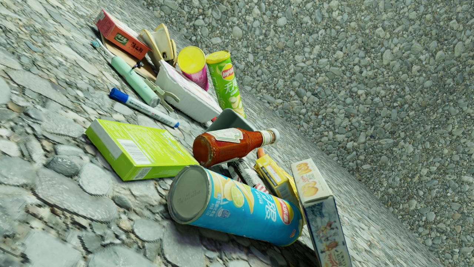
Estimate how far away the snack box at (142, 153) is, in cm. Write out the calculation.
Edges: (95, 146), (199, 163)
Real size across the view ~ 14.3 cm
Size in the image = sqrt((199 - 95)**2 + (163 - 146)**2) = 105 px
Focal length ~ 340 px
Depth = focal length * real size / size in the image = 340 * 14.3 / 105 = 46.3 cm
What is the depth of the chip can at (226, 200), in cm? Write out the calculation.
Edges: (168, 190), (303, 221)
Real size across the view ~ 18.6 cm
Size in the image = sqrt((303 - 168)**2 + (221 - 190)**2) = 139 px
Depth = focal length * real size / size in the image = 340 * 18.6 / 139 = 45.5 cm
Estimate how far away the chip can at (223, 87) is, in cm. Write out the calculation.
Edges: (225, 50), (242, 116)
Real size across the view ~ 19.8 cm
Size in the image = sqrt((242 - 225)**2 + (116 - 50)**2) = 68 px
Depth = focal length * real size / size in the image = 340 * 19.8 / 68 = 99.0 cm
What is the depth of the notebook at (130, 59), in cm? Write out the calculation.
Edges: (100, 33), (156, 78)
Real size across the view ~ 18.4 cm
Size in the image = sqrt((156 - 100)**2 + (78 - 33)**2) = 72 px
Depth = focal length * real size / size in the image = 340 * 18.4 / 72 = 86.9 cm
